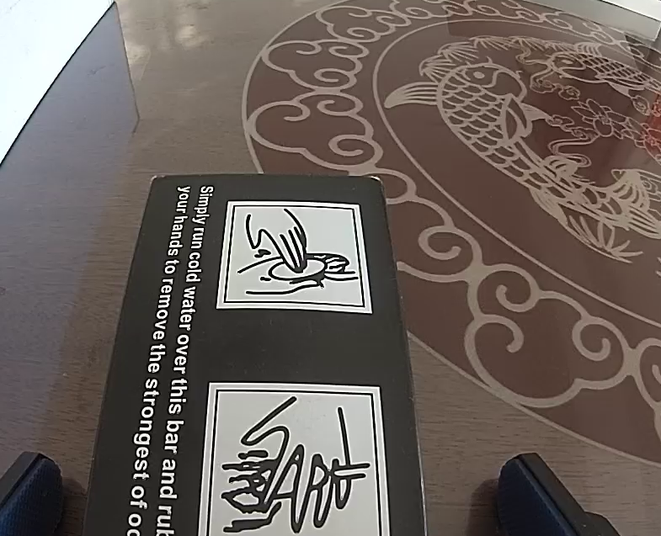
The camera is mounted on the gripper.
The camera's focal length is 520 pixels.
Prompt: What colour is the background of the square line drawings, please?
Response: White or pale grey

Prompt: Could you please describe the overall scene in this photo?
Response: A dark box with printed instructions and line drawings sits on a brown surface between two dark gripper fingers. The surface is decorated with a large round pattern of fish and swirling curls.

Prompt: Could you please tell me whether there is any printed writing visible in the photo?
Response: Yes, there is printed writing visible.

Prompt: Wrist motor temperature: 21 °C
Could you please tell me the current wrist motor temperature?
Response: 21 °C

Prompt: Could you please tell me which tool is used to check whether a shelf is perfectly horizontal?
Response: A spirit level

Prompt: depth check: the spot at pixel [16, 45] vs the spot at pixel [457, 2], which is farther
Response: spot at pixel [457, 2]

Prompt: From where this photo was taken, how far away is the black box @ [261, 401] in centimetres? Digits only.
Response: 8.6

